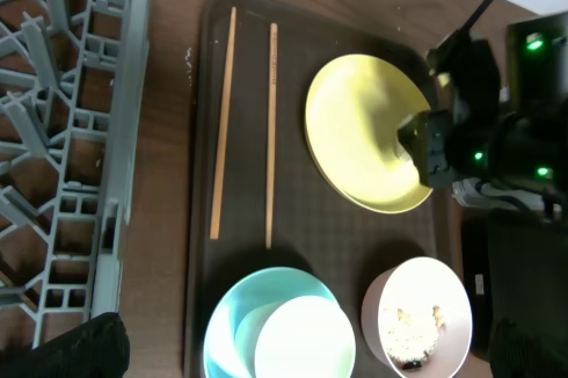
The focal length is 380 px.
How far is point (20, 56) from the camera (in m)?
0.285
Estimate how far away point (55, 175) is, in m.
0.281
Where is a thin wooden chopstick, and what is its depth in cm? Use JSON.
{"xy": [231, 33], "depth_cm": 37.8}
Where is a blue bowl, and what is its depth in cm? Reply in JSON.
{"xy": [281, 283], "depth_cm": 30.2}
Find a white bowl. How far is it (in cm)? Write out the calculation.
Location: (422, 282)
Edge pixels: (377, 277), (463, 362)
Apparent size = sqrt((463 - 377)^2 + (362 - 277)^2) = 121 px
Real size: about 12.2 cm
Distance = focal length * real size / apparent size = 380 * 12.2 / 121 = 38.3 cm
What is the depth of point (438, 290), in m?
0.405
